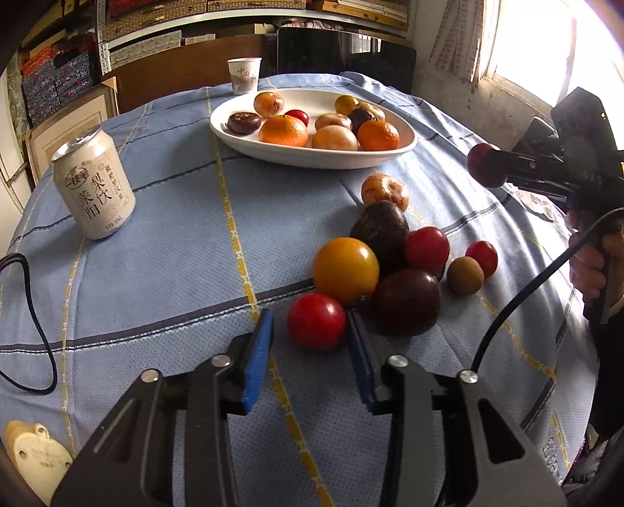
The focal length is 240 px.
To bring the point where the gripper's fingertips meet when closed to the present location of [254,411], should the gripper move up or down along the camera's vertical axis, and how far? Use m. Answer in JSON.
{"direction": "down", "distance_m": 0.042}

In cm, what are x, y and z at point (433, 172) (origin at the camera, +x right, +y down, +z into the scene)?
(15.6, -10.6, 25.8)

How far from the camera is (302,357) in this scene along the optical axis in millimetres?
120

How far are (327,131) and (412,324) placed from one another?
0.189 metres

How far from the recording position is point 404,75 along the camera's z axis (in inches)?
46.38

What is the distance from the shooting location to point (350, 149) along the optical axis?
0.214m

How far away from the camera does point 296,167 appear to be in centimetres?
22.9

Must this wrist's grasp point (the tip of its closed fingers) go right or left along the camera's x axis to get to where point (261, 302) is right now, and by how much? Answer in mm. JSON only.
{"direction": "left", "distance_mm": 28}

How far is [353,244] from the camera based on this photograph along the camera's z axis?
0.128m

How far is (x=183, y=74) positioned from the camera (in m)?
0.821

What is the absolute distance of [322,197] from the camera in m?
0.203

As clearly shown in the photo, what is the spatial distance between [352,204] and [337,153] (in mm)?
46

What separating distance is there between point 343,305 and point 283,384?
0.052m

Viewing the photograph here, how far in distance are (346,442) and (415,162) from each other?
299 mm

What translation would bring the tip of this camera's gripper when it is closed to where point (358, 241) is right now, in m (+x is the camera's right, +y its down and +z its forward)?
(0.028, -0.043, 0.001)

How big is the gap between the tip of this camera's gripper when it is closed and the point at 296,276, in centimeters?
3.3

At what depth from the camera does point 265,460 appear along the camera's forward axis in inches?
3.22

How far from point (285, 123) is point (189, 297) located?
166 millimetres

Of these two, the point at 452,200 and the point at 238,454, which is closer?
the point at 238,454

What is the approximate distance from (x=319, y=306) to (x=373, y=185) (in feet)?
0.368

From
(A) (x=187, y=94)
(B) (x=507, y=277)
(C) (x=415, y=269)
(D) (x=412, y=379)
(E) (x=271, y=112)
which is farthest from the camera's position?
(A) (x=187, y=94)

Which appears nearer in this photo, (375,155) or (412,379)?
(412,379)

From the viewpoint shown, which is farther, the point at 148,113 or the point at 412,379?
the point at 148,113

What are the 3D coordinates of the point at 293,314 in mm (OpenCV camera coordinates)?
(-7, 27, 112)

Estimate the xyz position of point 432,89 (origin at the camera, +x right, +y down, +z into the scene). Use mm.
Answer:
(852, -1158, 1193)

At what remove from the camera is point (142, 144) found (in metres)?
0.268

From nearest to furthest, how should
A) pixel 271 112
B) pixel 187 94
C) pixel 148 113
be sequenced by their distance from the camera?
pixel 271 112
pixel 148 113
pixel 187 94
